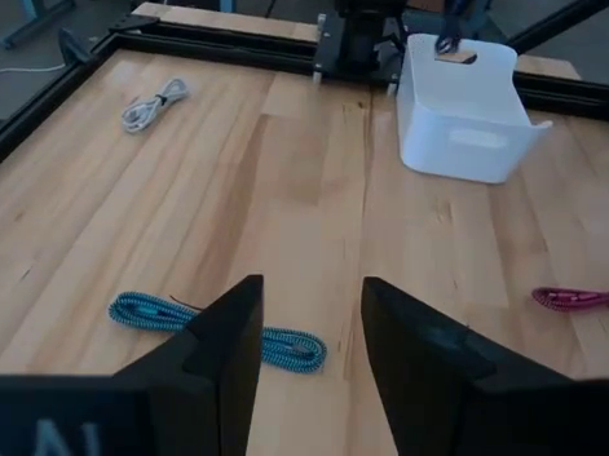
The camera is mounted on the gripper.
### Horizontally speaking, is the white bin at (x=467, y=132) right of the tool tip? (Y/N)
Y

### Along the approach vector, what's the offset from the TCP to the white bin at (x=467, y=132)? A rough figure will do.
~13 inches

